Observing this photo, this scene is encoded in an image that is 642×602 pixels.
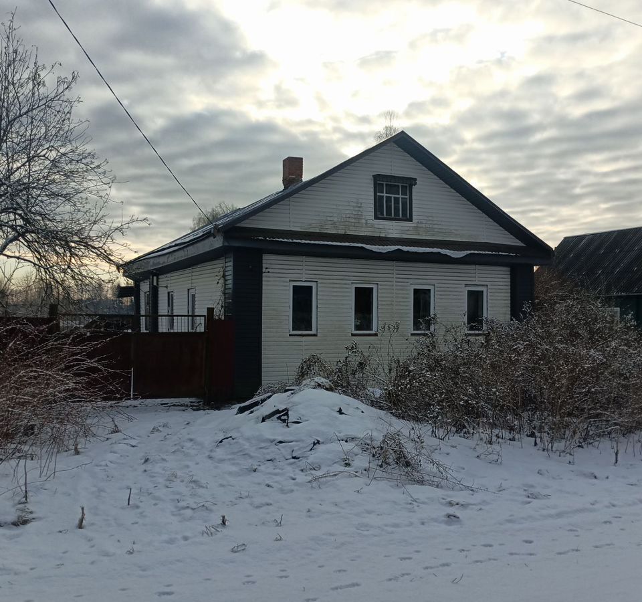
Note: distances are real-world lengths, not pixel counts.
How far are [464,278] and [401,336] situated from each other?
2651mm

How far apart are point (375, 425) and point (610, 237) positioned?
92.4 ft

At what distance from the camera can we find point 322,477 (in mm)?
6051

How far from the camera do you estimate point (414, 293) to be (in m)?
15.3

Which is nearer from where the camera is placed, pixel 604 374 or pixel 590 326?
pixel 604 374

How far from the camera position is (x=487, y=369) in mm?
8602

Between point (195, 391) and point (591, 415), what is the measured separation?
7.01m

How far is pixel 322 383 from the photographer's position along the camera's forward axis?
9.10 metres

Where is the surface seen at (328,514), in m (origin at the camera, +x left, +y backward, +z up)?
(-0.06, -5.21, -1.90)

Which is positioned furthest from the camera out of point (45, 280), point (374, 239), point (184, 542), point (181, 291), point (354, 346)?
point (181, 291)

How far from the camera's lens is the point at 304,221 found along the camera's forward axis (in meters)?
13.8

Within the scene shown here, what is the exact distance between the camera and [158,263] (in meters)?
16.3

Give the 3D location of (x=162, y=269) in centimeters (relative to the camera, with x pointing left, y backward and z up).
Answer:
(504, -1864, 101)

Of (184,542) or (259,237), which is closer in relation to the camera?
(184,542)

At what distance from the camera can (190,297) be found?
16.7 m

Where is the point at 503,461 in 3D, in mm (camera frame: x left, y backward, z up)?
(-2222, -7102, -1954)

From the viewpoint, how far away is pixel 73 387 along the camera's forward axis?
26.6 ft

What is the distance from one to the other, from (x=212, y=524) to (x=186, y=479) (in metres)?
1.26

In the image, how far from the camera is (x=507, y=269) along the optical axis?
654 inches

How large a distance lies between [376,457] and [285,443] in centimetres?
113

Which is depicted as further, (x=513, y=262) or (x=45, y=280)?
(x=513, y=262)

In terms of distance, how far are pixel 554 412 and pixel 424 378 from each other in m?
1.87

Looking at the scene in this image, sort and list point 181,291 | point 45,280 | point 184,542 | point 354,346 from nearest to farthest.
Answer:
point 184,542 < point 45,280 < point 354,346 < point 181,291
